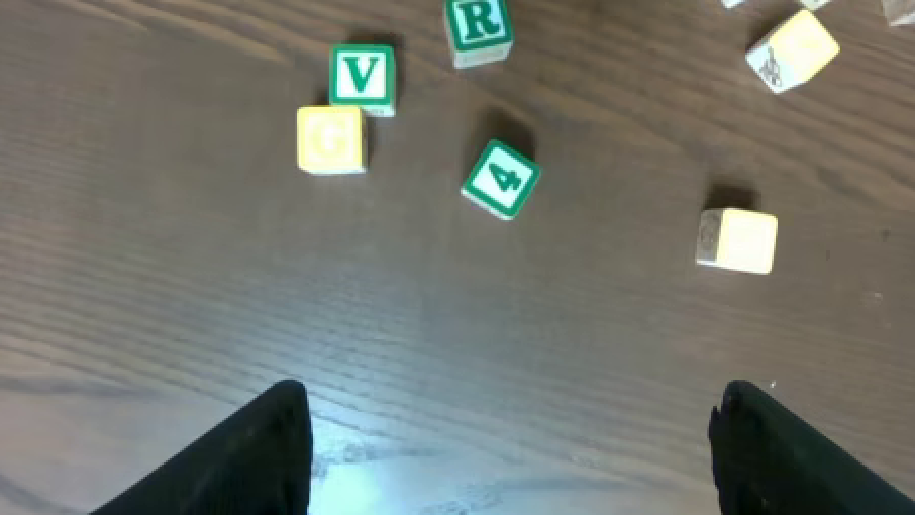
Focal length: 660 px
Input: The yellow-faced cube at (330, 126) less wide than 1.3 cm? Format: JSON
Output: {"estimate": false}
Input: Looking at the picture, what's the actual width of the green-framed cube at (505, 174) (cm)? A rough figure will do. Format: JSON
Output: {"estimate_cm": 3}
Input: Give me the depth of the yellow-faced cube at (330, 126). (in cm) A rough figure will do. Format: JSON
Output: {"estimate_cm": 32}
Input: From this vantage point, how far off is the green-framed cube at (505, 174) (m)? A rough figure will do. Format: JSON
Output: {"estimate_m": 0.33}
